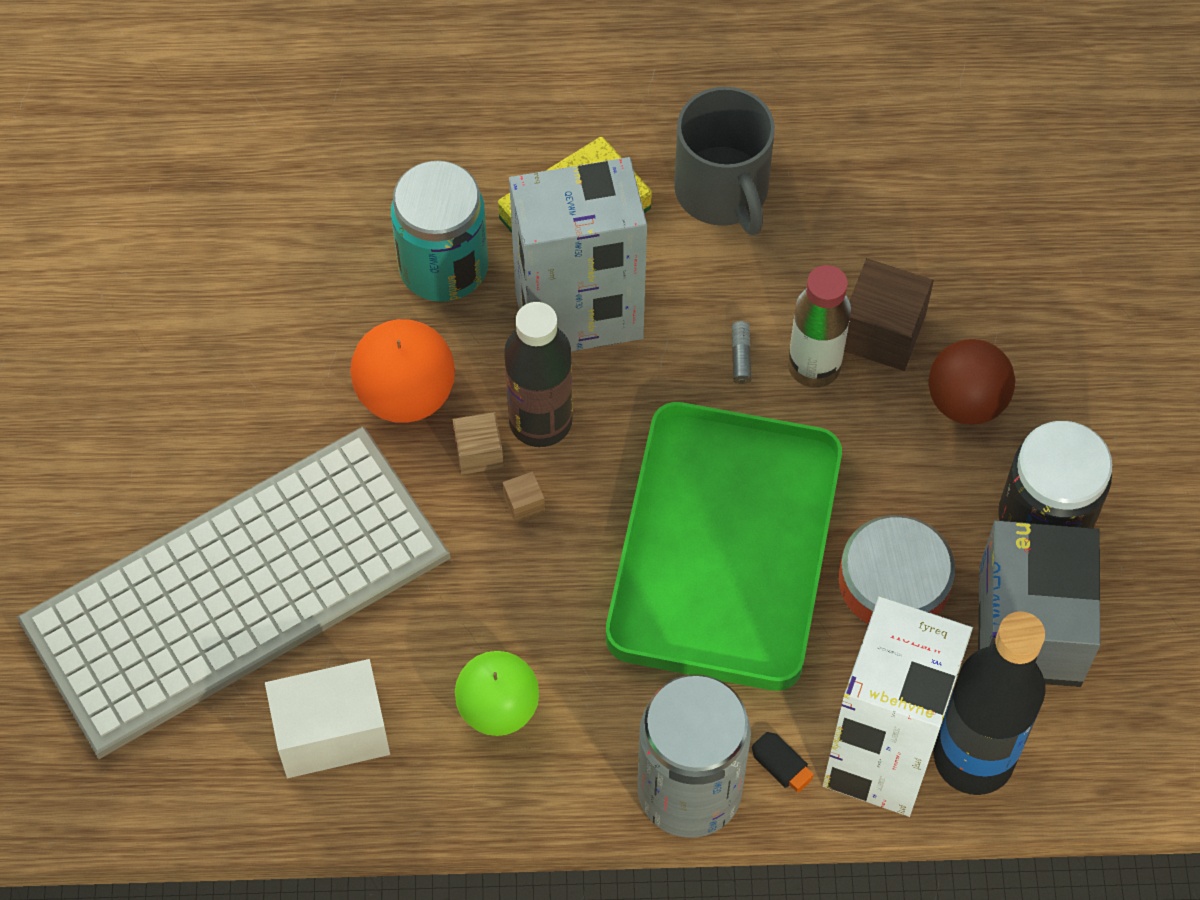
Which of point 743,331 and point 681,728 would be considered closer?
point 681,728

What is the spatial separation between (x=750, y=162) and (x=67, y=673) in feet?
2.158

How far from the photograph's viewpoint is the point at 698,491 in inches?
75.99

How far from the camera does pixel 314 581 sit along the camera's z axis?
6.167ft

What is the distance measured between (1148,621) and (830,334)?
323 millimetres

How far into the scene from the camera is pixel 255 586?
187.8cm

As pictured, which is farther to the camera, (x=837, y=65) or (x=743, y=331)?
(x=837, y=65)

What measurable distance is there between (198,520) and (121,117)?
39.3cm

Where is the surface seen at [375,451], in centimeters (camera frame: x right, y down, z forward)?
(-17.4, 0.1, 193.4)

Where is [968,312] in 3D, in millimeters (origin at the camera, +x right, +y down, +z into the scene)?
(296, -111, 2007)

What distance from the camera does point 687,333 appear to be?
6.556ft

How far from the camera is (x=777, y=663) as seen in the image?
186.5cm

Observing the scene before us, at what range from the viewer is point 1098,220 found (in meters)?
2.048

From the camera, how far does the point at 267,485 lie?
1920mm

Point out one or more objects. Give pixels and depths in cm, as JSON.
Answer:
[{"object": "bottle", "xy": [538, 377], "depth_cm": 185.3}]

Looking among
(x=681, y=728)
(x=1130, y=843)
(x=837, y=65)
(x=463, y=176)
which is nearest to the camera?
(x=681, y=728)

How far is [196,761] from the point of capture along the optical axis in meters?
1.832

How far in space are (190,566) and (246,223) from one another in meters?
0.318
